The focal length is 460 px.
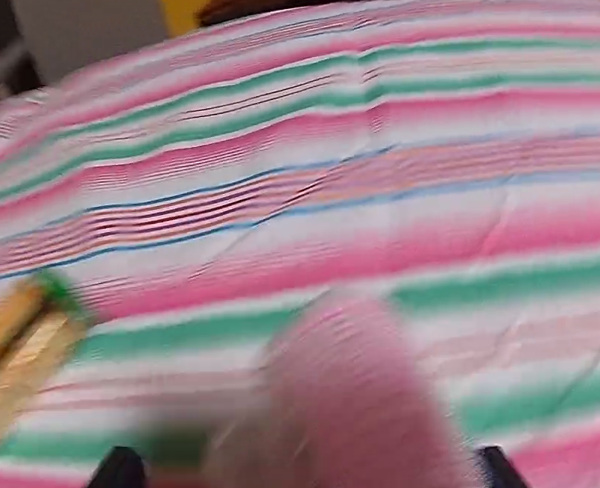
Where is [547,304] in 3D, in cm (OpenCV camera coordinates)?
(8.2, 1.7, 13.6)

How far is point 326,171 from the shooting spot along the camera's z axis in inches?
8.07

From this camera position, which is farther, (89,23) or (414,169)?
(89,23)

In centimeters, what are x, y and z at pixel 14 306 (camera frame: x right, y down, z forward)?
(-12.3, 2.2, 16.9)

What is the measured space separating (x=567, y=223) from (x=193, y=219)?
0.159 metres

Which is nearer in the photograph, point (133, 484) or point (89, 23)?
point (133, 484)

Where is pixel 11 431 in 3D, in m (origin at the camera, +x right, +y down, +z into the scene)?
(-0.122, 0.073, 0.152)

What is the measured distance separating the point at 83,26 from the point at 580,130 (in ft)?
3.325

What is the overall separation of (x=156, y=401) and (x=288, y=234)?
8.3 cm

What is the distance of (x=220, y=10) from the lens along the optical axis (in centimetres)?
42.1

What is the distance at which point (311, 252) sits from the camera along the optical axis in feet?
0.576

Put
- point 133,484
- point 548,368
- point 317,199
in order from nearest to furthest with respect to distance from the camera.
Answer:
point 133,484, point 548,368, point 317,199

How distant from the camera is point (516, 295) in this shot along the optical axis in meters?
0.141

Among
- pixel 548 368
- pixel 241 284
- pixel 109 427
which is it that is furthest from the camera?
pixel 241 284

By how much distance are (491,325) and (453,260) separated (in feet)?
0.097

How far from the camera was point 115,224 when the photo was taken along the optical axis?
0.720ft

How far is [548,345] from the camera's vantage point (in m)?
0.126

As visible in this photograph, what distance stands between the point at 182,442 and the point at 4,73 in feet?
3.489

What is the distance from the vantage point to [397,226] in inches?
6.86

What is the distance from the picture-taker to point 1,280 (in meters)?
0.219

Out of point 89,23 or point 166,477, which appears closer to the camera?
point 166,477

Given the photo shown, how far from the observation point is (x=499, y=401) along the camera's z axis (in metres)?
0.119

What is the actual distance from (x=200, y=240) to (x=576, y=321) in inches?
5.95
